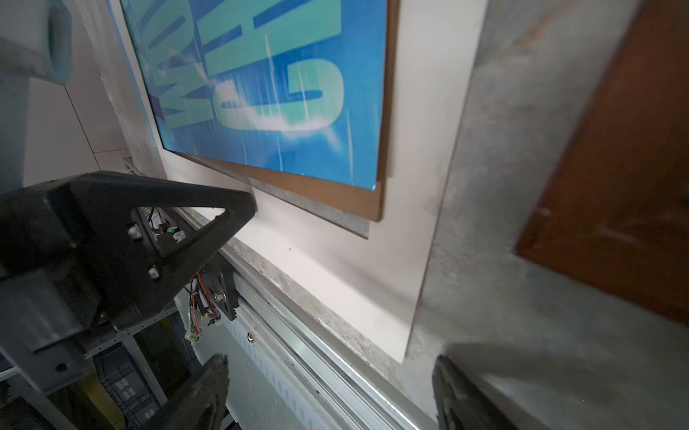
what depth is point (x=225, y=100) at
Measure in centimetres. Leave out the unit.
13.8
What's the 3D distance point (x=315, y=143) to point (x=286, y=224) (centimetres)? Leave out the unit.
5.5
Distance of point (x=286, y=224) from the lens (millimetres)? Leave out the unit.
140
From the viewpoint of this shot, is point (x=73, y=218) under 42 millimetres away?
no
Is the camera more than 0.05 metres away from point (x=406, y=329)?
yes
